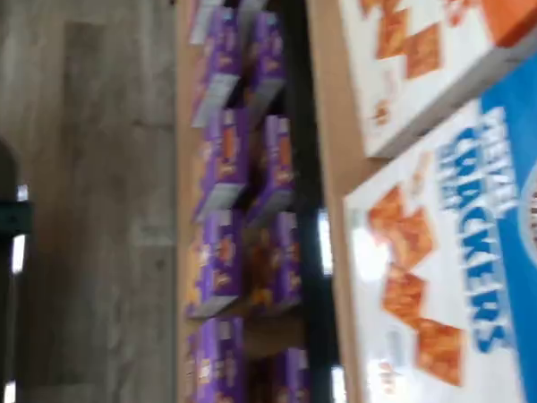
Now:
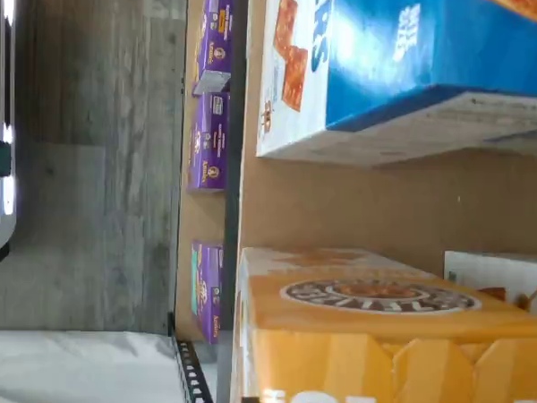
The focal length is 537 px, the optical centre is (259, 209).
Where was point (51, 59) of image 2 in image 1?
[37, 298]
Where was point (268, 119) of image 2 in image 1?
[388, 382]
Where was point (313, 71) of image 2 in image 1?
[483, 351]
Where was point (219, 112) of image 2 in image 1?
[228, 337]
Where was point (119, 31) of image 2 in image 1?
[107, 263]
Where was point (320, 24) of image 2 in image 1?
[484, 311]
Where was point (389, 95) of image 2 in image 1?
out of view
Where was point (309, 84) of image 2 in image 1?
[476, 364]
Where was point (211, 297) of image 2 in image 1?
out of view
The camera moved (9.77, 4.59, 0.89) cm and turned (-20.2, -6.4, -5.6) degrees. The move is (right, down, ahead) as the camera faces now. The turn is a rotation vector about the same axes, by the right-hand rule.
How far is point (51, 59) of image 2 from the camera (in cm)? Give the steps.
In image 1: (37, 298)
Lens distortion: small
With the camera's turn undone = (37, 298) rotated by (20.2, 6.4, 5.6) degrees = (105, 88)
Parallax in x = 105 - 51 = 54 px
Pixels from centre = 105 - 259 = -154 px
Depth = (focal length × move right - pixels from centre × move ahead) / parallax = (537 × 9.77 - (-154) × 0.89) / 54 = (5246.49 - (-137.06)) / 54 = 5383.55 / 54 = 99.7 cm
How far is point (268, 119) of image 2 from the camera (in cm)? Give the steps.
In image 1: (388, 382)
Lens distortion: small
With the camera's turn undone = (388, 382) rotated by (20.2, 6.4, 5.6) degrees = (437, 204)
Parallax in x = 437 - 268 = 169 px
Pixels from centre = 437 - 259 = 178 px
Depth = (focal length × move right - pixels from centre × move ahead) / parallax = (537 × 9.77 - 178 × 0.89) / 169 = (5246.49 - 158.42) / 169 = 5088.07 / 169 = 30.1 cm
